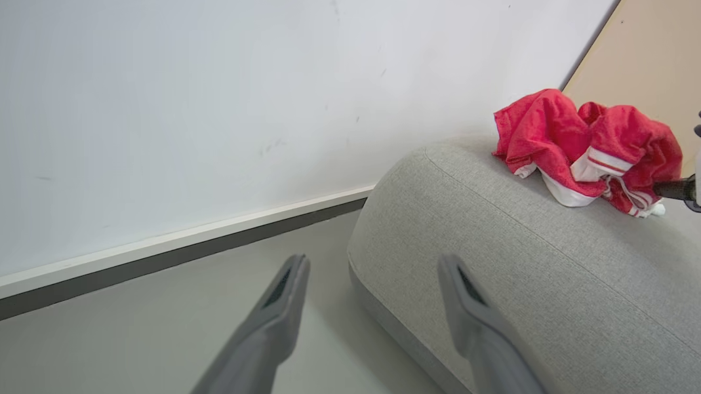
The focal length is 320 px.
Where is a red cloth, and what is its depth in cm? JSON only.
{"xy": [623, 147], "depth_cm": 34.4}
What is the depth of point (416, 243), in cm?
42.5
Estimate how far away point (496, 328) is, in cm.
7.4
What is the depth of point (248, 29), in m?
0.39
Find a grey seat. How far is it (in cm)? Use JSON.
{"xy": [625, 294], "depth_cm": 32.0}
